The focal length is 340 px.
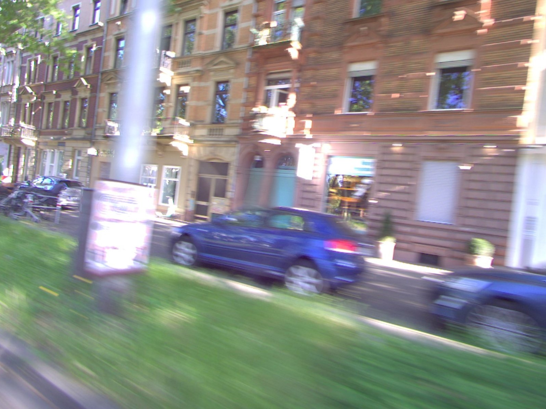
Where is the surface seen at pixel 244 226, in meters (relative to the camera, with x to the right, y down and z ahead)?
(-0.51, 0.38, 5.97)

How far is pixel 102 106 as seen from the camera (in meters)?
23.2

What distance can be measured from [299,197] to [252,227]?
8579 millimetres

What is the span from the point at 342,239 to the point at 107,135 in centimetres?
2183

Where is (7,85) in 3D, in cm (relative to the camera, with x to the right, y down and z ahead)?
(-2374, -1028, 3101)

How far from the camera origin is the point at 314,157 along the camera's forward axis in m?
14.3

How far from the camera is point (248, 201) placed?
16.9 metres

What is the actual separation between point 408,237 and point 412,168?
2431 millimetres

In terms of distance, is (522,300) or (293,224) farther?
(293,224)

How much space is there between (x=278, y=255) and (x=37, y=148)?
96.8 feet

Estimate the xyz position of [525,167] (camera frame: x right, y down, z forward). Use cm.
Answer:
(793, -111, 1044)

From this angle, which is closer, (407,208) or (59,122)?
(407,208)

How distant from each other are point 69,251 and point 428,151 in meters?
11.2

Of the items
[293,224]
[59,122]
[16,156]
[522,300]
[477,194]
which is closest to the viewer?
[522,300]

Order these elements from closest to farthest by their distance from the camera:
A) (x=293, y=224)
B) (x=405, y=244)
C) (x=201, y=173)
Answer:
(x=293, y=224), (x=405, y=244), (x=201, y=173)

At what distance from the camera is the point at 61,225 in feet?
37.5

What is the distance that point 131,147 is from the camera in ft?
11.5

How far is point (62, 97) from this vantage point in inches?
1027

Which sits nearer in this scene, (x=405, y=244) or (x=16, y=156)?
(x=405, y=244)

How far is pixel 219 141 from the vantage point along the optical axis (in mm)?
17058

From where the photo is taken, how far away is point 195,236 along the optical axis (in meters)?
6.42

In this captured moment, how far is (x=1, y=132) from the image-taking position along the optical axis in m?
30.8

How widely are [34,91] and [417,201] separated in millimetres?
30887
